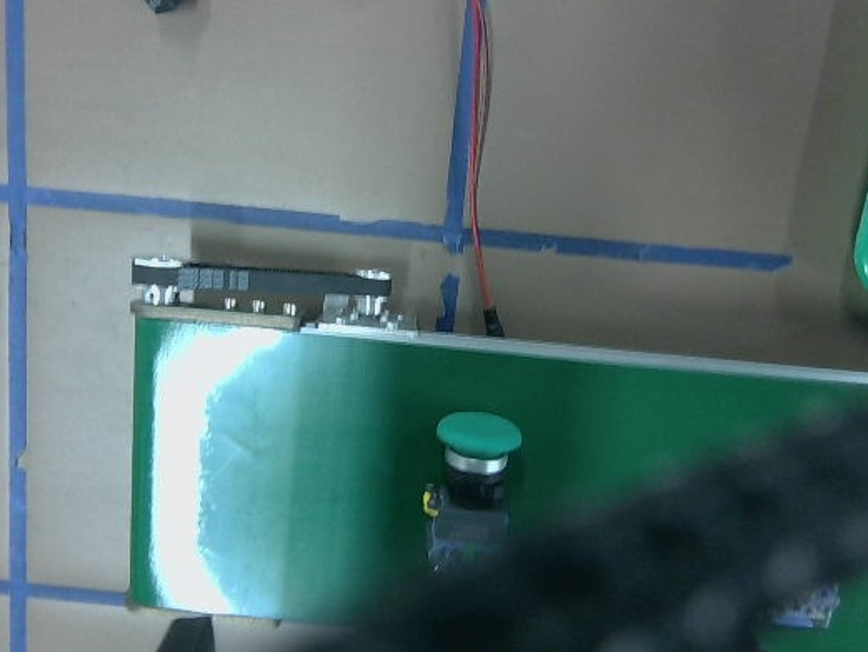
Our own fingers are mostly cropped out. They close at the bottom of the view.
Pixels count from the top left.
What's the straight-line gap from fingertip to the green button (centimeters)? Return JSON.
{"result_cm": 19.8}
